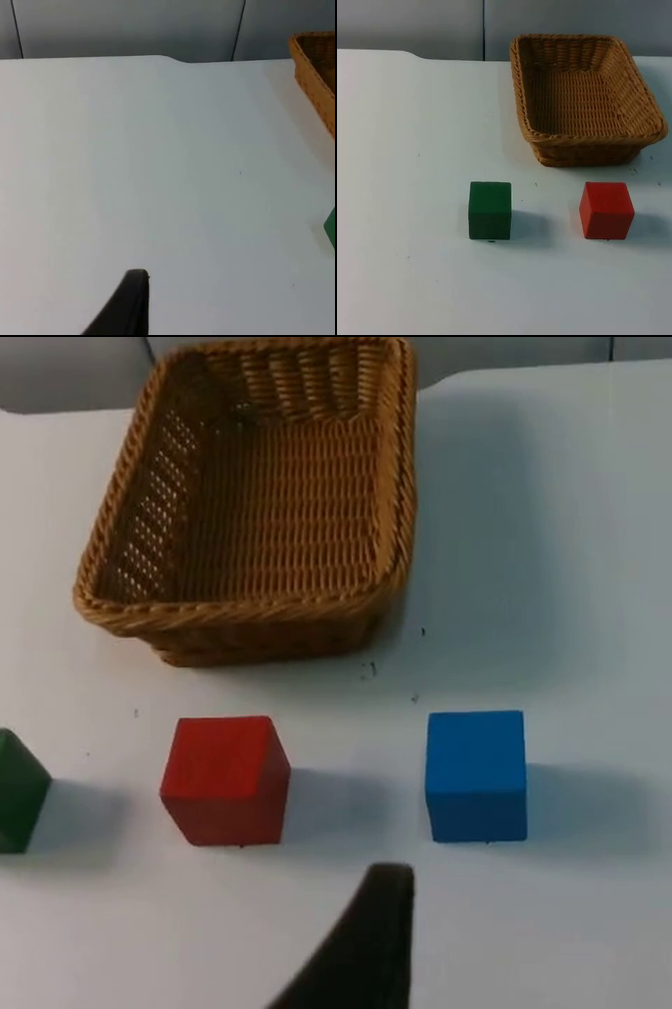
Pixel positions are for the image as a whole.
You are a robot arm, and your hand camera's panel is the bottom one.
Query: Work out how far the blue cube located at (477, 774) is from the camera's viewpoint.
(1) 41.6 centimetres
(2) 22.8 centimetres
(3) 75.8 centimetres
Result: (1) 41.6 centimetres
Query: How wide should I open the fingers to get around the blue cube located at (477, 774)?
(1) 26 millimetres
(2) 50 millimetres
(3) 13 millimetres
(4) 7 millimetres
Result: (2) 50 millimetres
